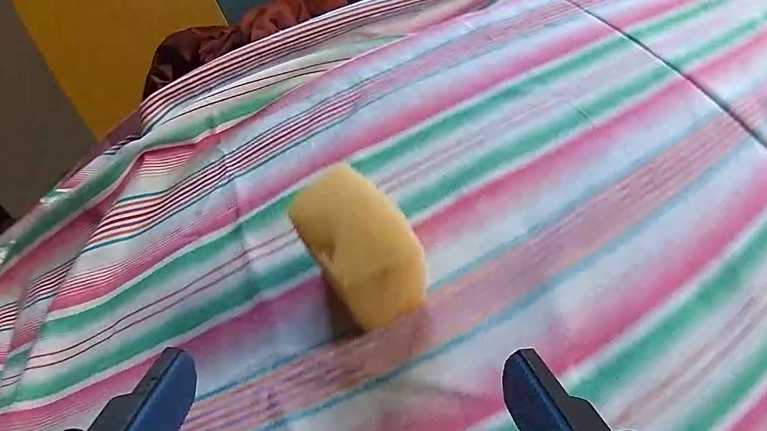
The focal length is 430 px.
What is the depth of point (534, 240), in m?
0.213
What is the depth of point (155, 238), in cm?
31.2
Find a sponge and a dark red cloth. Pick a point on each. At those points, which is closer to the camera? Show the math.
Sponge: at (361, 252), depth ≈ 16.8 cm
Dark red cloth: at (308, 5), depth ≈ 57.3 cm
Compare the depths: 16.8 < 57.3
Closer to the camera: sponge
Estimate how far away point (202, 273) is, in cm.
27.6
